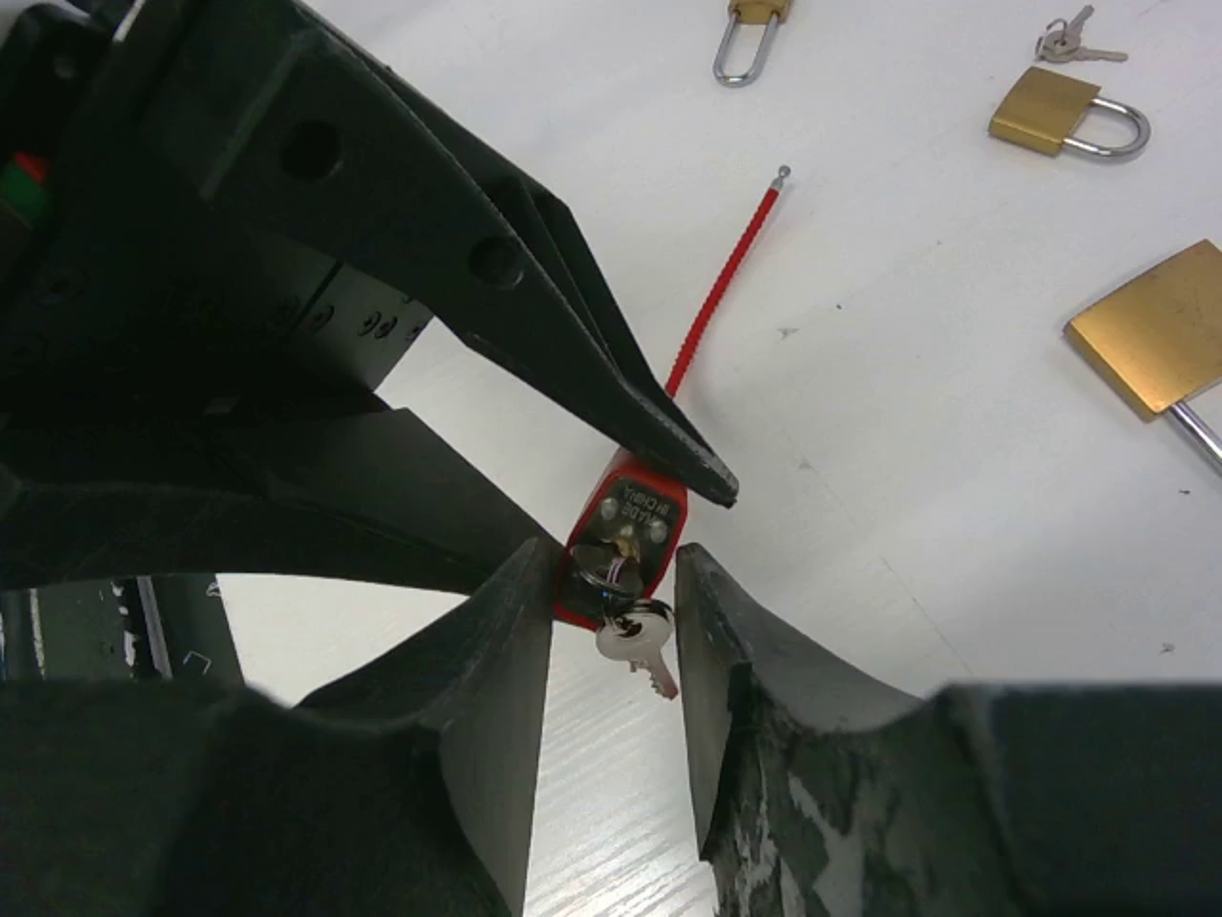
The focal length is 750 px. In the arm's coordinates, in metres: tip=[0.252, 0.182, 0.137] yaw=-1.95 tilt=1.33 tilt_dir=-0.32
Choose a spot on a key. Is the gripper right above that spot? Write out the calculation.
Key: pixel (634, 635)
Spot straight below the gripper: (614, 560)
Error right in the picture ≈ 0.004 m
Error up in the picture ≈ -0.015 m
Picture right, in the arm's axes = (cos(yaw), sin(yaw)) = (cos(-1.95), sin(-1.95)) = (-0.370, -0.929)
Picture up, in the arm's axes = (-sin(yaw), cos(yaw)) = (0.929, -0.370)
Move = error right × picture right + error up × picture up = 0.004 × (-0.370, -0.929) + (-0.015) × (0.929, -0.370) = (-0.015, 0.002) m
New position = tip + move = (0.252, 0.182) + (-0.015, 0.002) = (0.237, 0.184) m
Distance to move = √((-0.015)² + 0.002²) = 0.015 m
Lined up (within 0.02 m)? 0.015 < 0.02, so yes
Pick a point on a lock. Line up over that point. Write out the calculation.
Lock: pixel (1045, 106)
Spot straight below the gripper: (614, 560)
Error right in the picture ≈ 0.162 m
Error up in the picture ≈ 0.229 m
Picture right, in the arm's axes = (cos(yaw), sin(yaw)) = (cos(-1.95), sin(-1.95)) = (-0.370, -0.929)
Picture up, in the arm's axes = (-sin(yaw), cos(yaw)) = (0.929, -0.370)
Move = error right × picture right + error up × picture up = 0.162 × (-0.370, -0.929) + 0.229 × (0.929, -0.370) = (0.153, -0.235) m
New position = tip + move = (0.252, 0.182) + (0.153, -0.235) = (0.405, -0.053) m
Distance to move = √(0.153² + (-0.235)²) = 0.280 m
Lined up before the move (within 0.02 m)? 0.280 ≥ 0.02, so no
